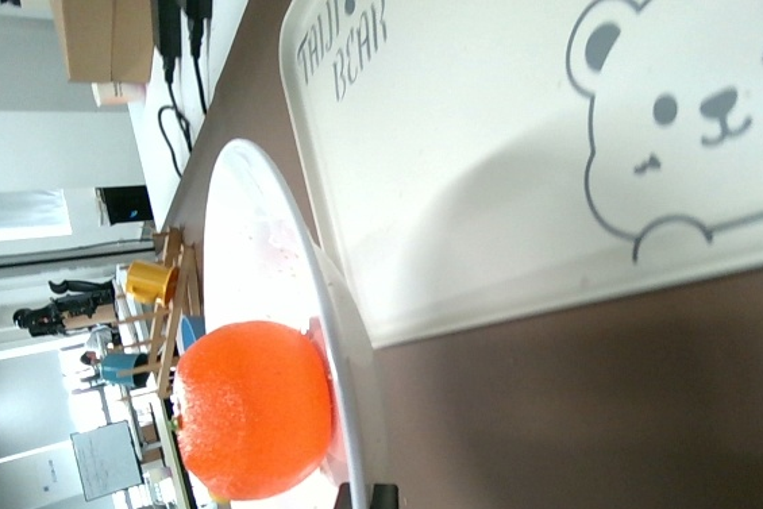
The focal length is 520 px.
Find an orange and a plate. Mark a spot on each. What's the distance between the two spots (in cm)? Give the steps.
Orange: at (251, 398), depth ≈ 18.0 cm
Plate: at (266, 270), depth ≈ 23.5 cm
Difference in the image plane ≈ 5.1 cm
Depth difference = 23.5 − 18.0 = 5.5 cm
Total distance = √(difference in the image plane² + depth difference²) = √(5.1² + 5.5²) = 7.5 cm
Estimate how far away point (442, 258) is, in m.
0.304
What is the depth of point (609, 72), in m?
0.198
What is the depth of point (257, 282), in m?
0.244
